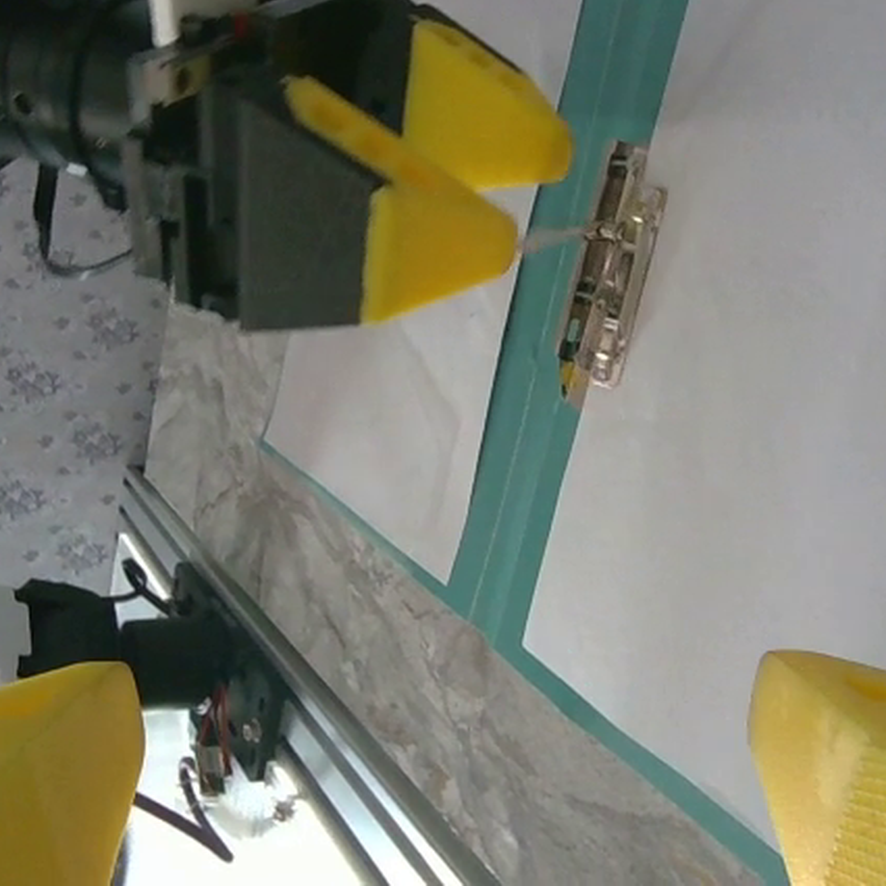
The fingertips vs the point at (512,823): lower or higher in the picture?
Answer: higher
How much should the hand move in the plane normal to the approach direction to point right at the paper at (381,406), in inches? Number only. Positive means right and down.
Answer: -1.1, +4.6
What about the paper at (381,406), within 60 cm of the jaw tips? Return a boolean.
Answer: true
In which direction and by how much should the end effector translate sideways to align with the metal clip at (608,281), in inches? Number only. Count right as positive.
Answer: +2.4
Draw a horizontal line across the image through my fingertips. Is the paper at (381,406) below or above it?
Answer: above
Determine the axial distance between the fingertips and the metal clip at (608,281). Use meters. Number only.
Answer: 0.213
